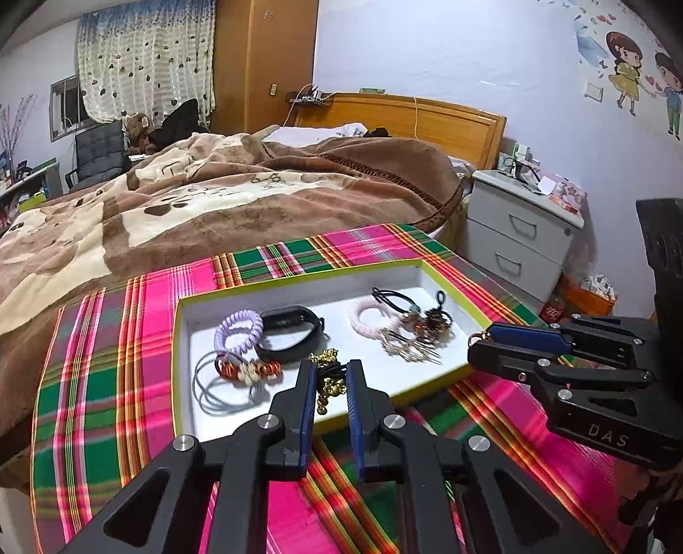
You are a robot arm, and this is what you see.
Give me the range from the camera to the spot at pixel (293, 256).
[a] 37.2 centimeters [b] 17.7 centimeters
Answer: a
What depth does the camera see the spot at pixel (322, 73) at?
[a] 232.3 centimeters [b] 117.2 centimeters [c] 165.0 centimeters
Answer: c
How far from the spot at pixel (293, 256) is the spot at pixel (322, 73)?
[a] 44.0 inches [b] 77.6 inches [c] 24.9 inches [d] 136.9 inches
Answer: b
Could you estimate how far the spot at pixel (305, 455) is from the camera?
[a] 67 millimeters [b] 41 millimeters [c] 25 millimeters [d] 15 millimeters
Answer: a
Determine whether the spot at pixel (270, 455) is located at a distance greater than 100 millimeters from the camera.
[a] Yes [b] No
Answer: b
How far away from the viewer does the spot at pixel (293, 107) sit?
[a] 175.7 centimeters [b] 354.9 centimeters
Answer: a
